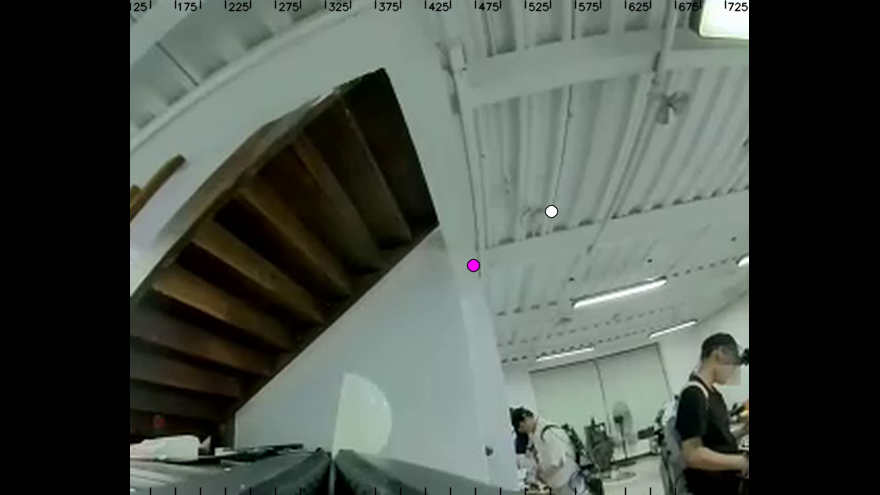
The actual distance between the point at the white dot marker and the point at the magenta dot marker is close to 0.78 m.
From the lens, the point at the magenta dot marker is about 2.63 m away.
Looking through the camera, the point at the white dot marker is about 2.65 m away.
